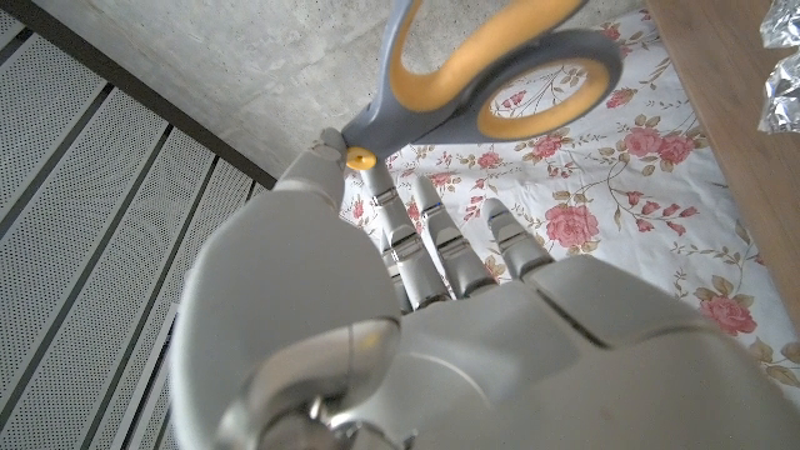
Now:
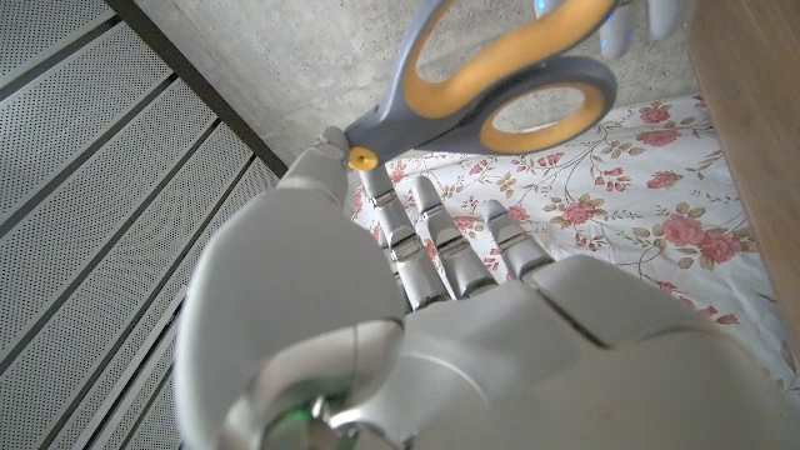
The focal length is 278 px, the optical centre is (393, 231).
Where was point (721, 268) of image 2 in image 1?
[679, 167]
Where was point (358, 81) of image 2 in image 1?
[310, 57]
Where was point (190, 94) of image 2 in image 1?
[133, 103]
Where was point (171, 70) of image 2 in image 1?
[105, 80]
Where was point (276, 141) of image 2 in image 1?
[237, 138]
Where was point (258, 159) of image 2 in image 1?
[221, 160]
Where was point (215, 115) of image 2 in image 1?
[165, 121]
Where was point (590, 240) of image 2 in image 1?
[561, 169]
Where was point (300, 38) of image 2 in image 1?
[240, 19]
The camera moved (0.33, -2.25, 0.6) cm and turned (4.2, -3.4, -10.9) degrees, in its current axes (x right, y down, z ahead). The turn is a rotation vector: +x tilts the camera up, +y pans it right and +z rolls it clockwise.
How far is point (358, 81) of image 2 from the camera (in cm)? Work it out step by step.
Match in image 1: (310, 57)
Lens distortion: small, but non-square pixels can throw off triangulation
Depth ≈ 98.3 cm
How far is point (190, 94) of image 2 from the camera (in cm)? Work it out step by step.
Match in image 1: (133, 103)
Lens distortion: small, but non-square pixels can throw off triangulation
Depth ≈ 115.8 cm
